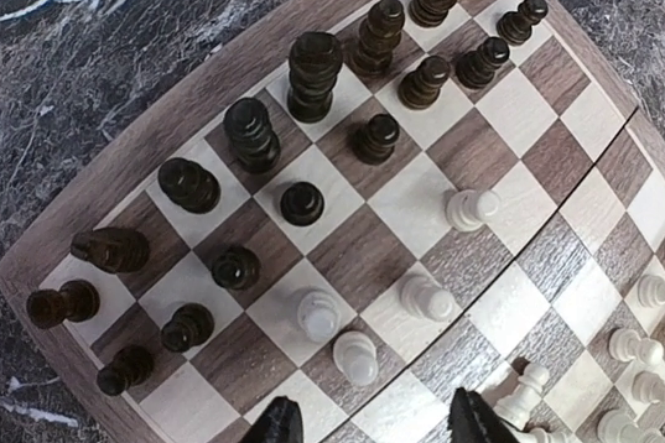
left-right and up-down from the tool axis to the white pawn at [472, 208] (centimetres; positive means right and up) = [3, 2]
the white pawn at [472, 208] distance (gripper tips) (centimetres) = 8
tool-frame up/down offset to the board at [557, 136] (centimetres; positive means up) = 4
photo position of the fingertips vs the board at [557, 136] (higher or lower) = lower
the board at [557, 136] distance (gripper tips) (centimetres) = 14
